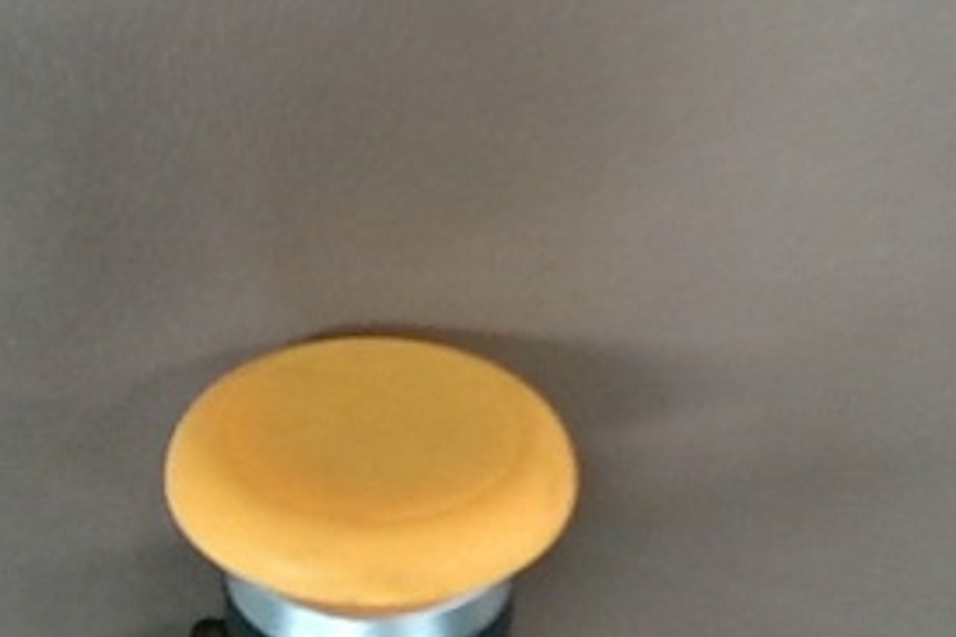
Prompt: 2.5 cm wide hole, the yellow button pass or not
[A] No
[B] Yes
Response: A

